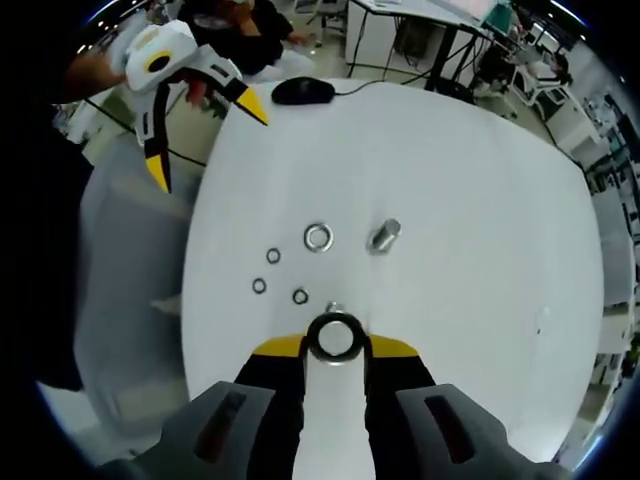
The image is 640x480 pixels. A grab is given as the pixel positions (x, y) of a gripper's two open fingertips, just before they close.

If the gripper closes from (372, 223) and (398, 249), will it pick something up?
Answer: Yes

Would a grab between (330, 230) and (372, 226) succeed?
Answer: No

